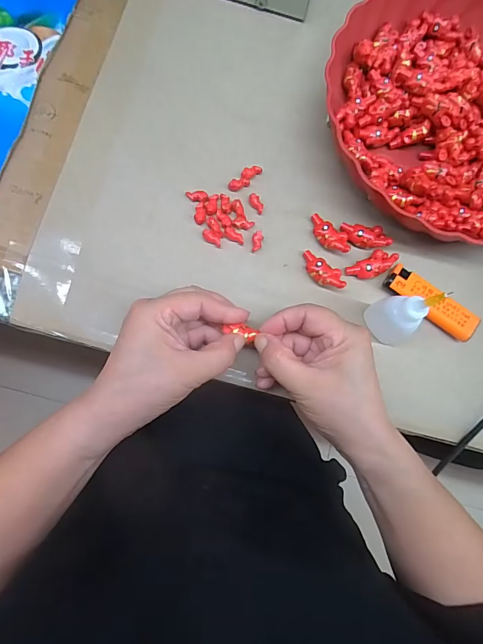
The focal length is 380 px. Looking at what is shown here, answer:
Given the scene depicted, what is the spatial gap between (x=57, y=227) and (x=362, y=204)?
0.256 meters

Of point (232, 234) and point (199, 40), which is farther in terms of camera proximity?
point (199, 40)

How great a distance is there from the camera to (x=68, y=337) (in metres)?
0.299

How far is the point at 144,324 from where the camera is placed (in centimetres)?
24.3

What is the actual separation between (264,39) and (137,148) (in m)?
0.164

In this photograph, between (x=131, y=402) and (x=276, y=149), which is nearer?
(x=131, y=402)

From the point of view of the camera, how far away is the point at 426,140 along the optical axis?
343 mm

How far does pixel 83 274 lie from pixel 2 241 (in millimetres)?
70

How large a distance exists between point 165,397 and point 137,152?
8.25 inches

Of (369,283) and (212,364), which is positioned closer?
(212,364)

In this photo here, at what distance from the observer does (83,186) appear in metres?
0.311

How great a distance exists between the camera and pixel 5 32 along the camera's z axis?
328 mm

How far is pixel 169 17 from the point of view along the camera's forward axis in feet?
1.132

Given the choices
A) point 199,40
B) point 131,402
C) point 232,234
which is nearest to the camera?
point 131,402

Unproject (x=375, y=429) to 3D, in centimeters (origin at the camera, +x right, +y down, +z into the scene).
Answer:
(8.8, 7.1, 24.8)

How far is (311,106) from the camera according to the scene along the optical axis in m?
0.343

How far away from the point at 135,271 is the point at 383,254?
0.204m

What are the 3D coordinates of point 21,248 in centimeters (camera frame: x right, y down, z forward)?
(-17.7, -5.9, 30.4)

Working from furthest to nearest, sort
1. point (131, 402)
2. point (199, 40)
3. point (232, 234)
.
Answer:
point (199, 40) > point (232, 234) > point (131, 402)

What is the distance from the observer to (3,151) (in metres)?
0.308

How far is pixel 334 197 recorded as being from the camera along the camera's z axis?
1.080 ft

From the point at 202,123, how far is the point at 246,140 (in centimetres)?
4.1

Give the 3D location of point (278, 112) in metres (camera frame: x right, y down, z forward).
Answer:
(0.033, -0.190, 0.342)
